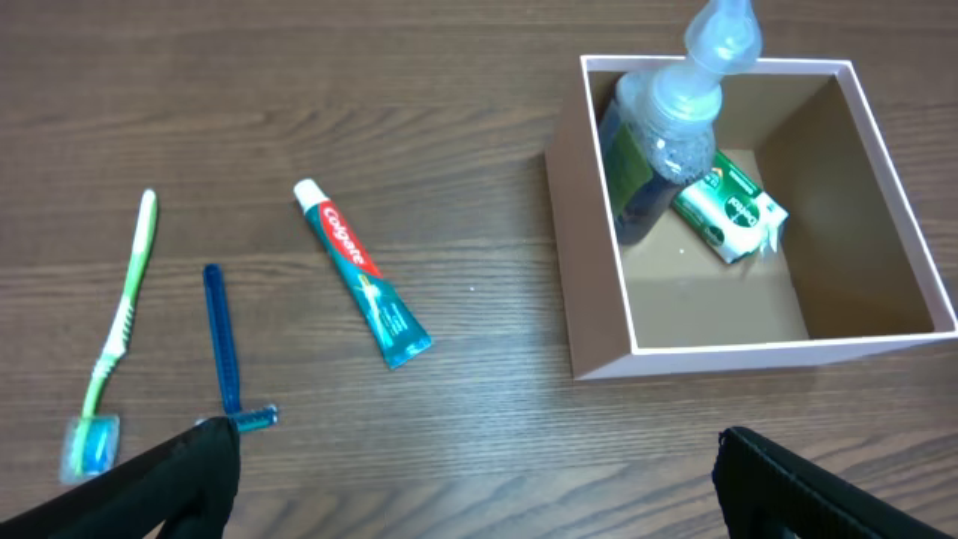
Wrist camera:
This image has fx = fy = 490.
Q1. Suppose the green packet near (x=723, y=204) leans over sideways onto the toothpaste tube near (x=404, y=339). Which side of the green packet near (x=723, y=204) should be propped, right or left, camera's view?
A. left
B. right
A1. A

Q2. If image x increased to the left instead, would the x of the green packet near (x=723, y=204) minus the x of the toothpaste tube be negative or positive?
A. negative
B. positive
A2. A

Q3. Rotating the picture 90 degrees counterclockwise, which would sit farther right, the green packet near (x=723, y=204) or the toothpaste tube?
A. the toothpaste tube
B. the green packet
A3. A

